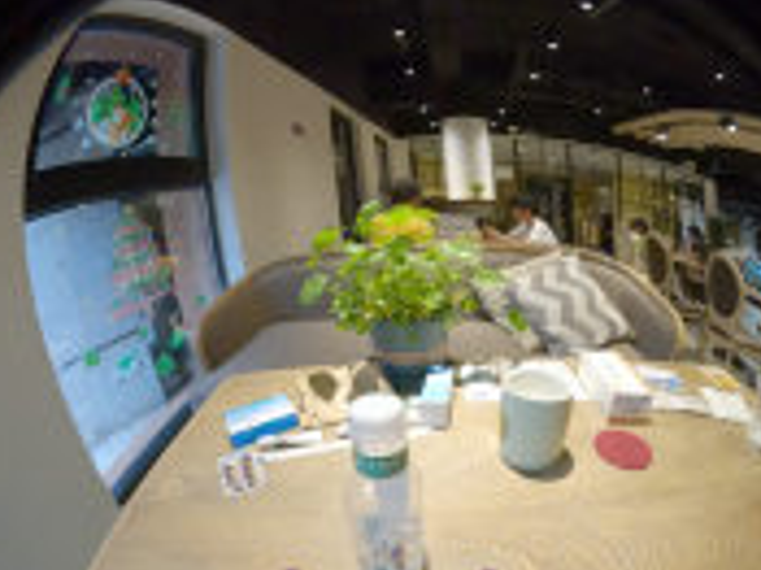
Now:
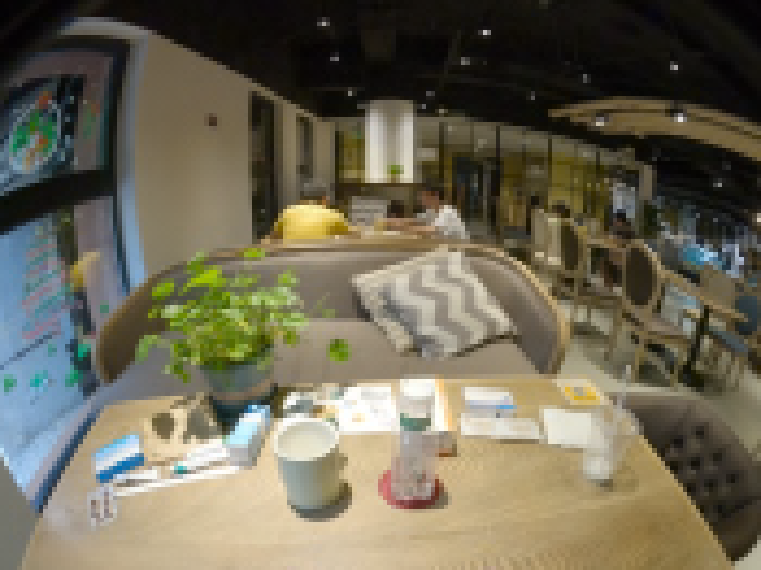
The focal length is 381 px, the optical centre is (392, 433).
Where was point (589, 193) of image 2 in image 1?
[657, 211]
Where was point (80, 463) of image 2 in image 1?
[200, 429]
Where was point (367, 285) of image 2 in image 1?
[489, 284]
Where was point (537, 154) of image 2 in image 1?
[605, 172]
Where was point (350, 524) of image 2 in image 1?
[581, 483]
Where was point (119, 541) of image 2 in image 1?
[273, 511]
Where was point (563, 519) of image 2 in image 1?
[750, 479]
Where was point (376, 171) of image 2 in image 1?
[457, 189]
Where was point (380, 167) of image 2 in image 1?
[461, 185]
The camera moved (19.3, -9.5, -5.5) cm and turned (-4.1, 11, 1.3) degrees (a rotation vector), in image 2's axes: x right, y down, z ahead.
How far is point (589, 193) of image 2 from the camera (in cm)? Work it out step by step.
Match in image 1: (657, 211)
Lens distortion: too large to triangulate
Depth ≈ 503.3 cm
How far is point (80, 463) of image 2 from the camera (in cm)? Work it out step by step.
Match in image 1: (200, 429)
Lens distortion: too large to triangulate
Depth ≈ 55.5 cm
